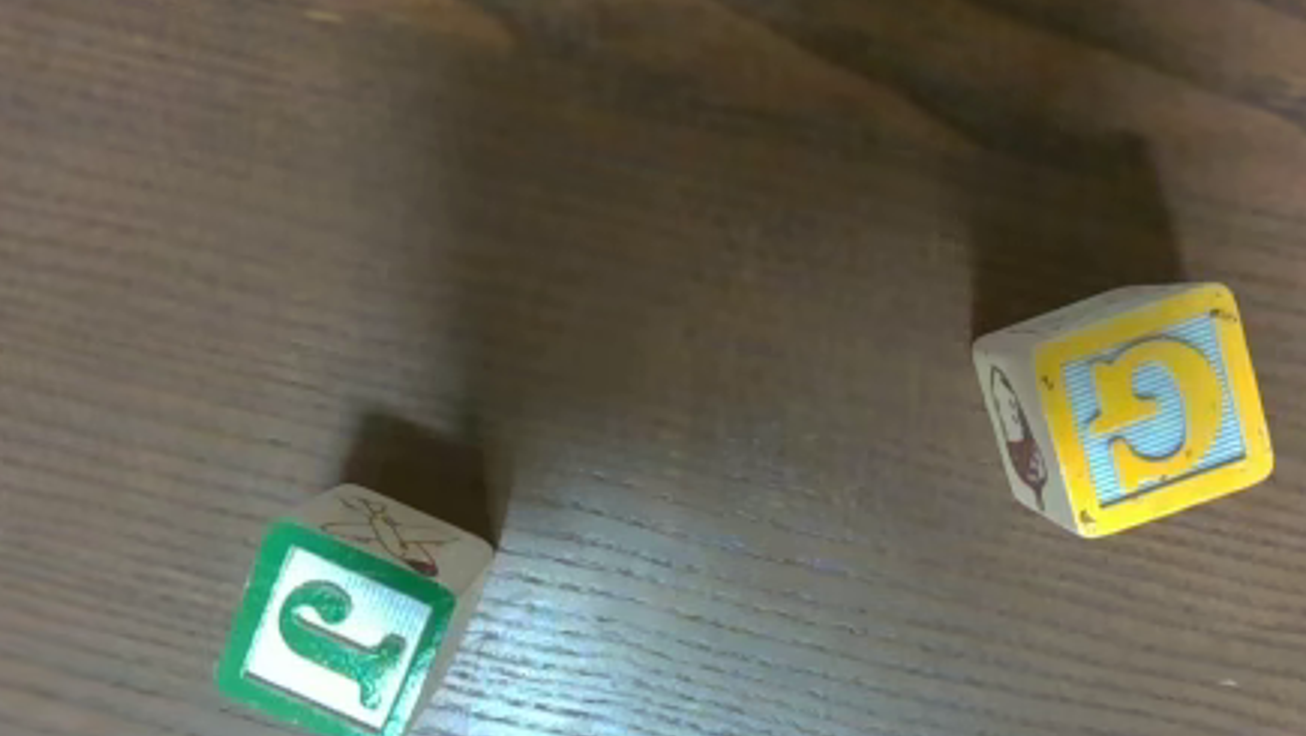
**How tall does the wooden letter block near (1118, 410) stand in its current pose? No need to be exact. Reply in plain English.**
The wooden letter block near (1118, 410) rises 3 cm from the table.

